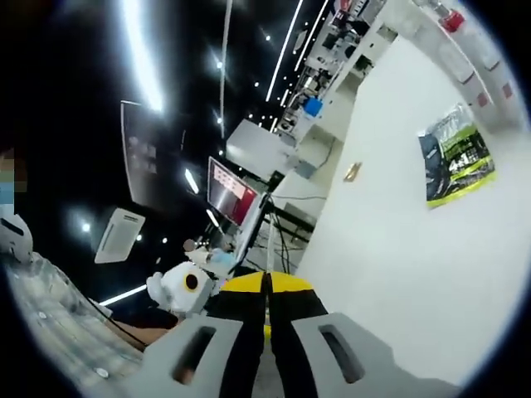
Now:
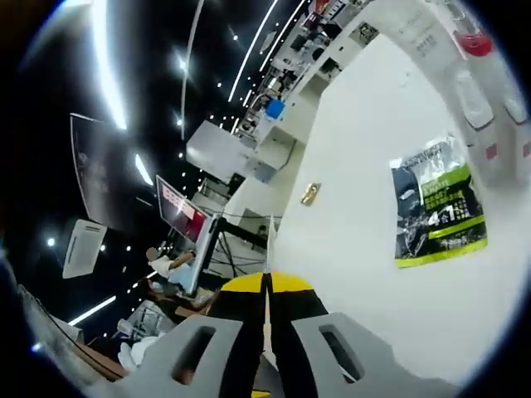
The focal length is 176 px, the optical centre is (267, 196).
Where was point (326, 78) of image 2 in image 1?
[360, 75]
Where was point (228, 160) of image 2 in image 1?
[268, 157]
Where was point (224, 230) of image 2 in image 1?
[271, 211]
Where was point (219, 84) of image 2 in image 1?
[256, 84]
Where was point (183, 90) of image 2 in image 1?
[222, 90]
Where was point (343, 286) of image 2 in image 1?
[385, 236]
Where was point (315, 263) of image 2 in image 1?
[359, 224]
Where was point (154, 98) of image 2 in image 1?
[193, 97]
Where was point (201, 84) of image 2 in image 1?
[238, 84]
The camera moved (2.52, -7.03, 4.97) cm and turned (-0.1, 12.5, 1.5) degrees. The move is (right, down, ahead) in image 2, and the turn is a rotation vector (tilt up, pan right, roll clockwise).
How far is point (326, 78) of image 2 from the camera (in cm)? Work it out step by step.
Match in image 1: (360, 75)
Lens distortion: too large to triangulate
Depth: about 261.8 cm
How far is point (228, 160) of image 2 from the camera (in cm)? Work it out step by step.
Match in image 1: (268, 157)
Lens distortion: small
Corrected for the turn = (268, 157) rotated by (0.1, -12.5, -1.5) degrees = (228, 156)
Shift in y = 156 - 160 = -4 px, too small to triangulate
Depth: about 467.3 cm
